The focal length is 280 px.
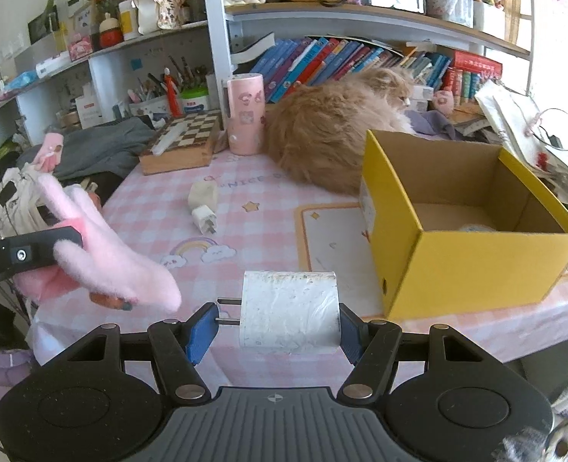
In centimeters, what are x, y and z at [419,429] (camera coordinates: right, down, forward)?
(2.7, 3.8, 4.1)

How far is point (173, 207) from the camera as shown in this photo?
1.479 ft

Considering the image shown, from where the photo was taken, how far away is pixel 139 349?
0.259 feet

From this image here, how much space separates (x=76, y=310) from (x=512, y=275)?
1.680ft

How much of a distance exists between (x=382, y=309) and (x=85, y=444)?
11.48 inches

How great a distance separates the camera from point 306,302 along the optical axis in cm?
12.2

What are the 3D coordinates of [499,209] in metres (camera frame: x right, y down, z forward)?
(0.350, -0.037, 0.366)

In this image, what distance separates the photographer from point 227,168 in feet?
1.797

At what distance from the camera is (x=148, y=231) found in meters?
0.403

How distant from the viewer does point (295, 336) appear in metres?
0.115

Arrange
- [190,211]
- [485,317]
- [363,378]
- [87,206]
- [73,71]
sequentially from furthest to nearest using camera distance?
[73,71], [190,211], [485,317], [87,206], [363,378]

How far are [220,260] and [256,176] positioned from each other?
0.213 metres

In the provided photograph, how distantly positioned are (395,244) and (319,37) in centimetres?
66.9

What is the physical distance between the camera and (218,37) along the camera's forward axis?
1.853ft

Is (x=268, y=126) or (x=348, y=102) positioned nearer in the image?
(x=348, y=102)

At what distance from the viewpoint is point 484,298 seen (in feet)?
0.809

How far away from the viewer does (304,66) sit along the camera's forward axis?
696mm

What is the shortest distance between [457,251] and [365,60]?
0.689 m

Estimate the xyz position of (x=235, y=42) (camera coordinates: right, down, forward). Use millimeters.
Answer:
(-154, -628, 790)

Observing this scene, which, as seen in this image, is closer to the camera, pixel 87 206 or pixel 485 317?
pixel 87 206

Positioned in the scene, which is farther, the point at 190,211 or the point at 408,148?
the point at 190,211

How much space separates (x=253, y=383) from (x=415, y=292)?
219 millimetres

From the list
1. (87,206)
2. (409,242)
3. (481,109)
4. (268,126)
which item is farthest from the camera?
(481,109)
